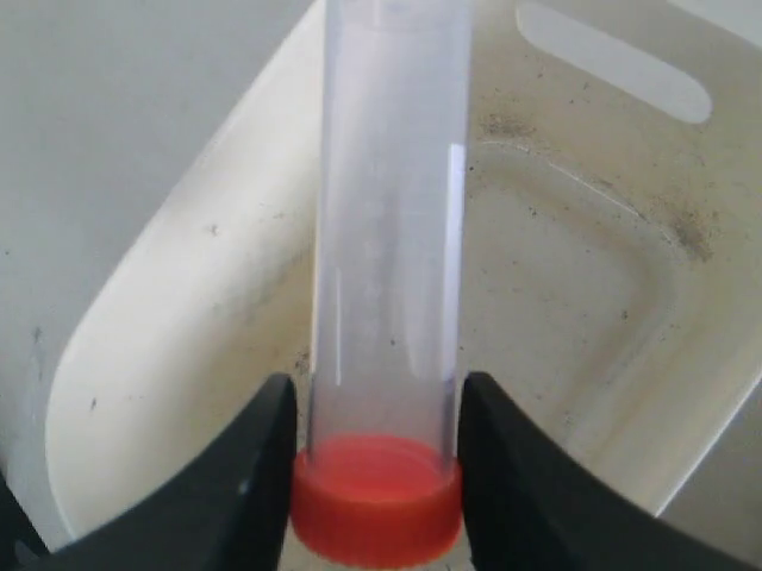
* **the orange cap separation from fingertips:** 0.9 inches
